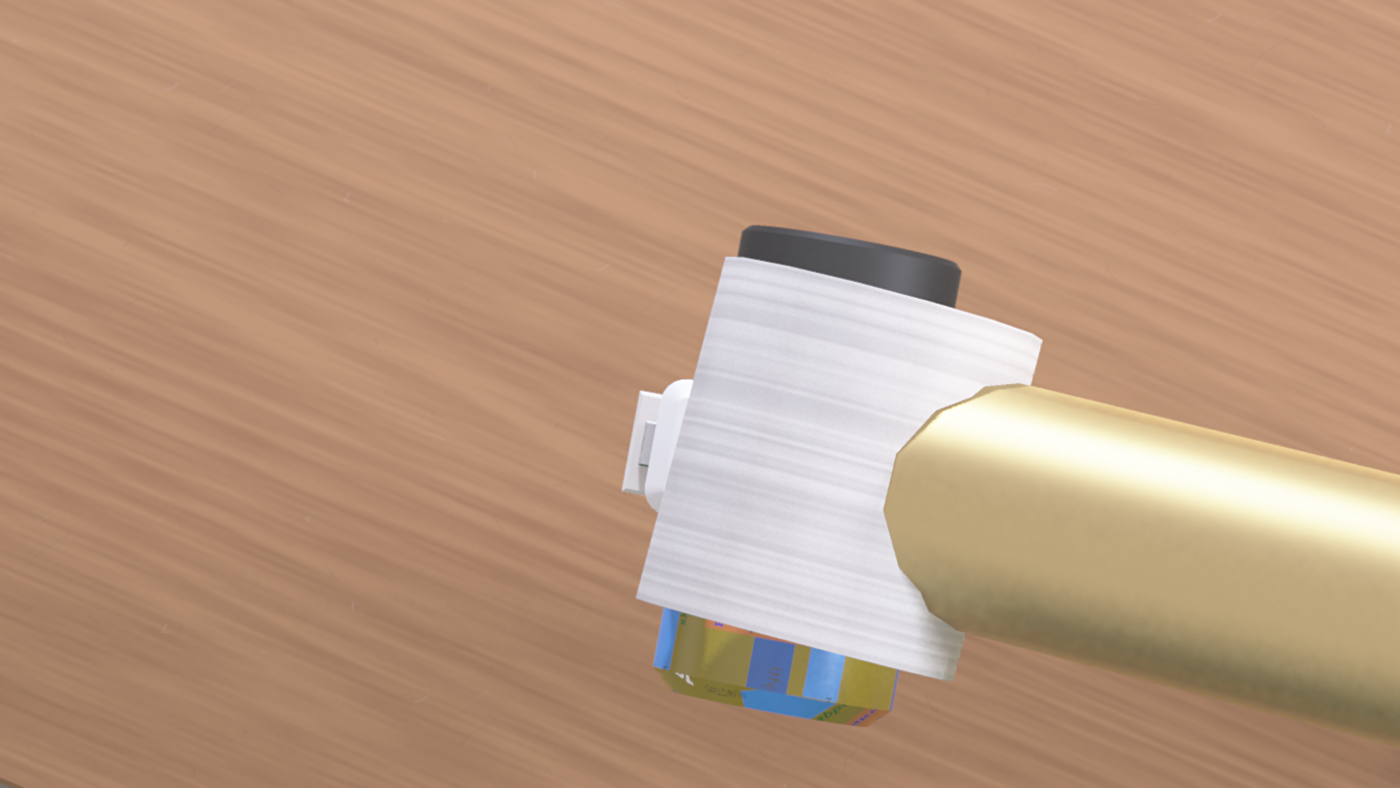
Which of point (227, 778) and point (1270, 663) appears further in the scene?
point (227, 778)

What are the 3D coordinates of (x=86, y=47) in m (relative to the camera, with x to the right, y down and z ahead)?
(-0.211, -0.119, 1.801)

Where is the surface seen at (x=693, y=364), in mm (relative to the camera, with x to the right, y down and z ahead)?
(-2, -10, 1799)

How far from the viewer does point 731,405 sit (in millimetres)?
1274

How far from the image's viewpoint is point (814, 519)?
1259 millimetres

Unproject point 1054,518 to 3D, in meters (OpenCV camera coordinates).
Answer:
(0.084, 0.030, 1.243)

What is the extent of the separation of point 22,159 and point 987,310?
0.336 meters

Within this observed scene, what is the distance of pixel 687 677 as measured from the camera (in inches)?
59.28

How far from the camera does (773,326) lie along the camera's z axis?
1268mm

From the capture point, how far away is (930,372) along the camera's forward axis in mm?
1263

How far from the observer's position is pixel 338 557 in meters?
1.797

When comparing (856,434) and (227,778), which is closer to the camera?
(856,434)

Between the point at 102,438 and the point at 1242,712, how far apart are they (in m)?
0.402

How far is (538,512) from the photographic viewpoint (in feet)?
5.897

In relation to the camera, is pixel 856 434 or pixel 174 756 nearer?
pixel 856 434

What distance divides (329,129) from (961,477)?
59.0 centimetres

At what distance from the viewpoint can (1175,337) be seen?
70.86 inches

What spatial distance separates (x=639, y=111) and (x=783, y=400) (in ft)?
1.796

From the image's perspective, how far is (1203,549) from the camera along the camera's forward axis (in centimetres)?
122.7

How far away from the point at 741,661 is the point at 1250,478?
0.293 m

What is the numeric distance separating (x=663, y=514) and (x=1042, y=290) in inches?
20.75
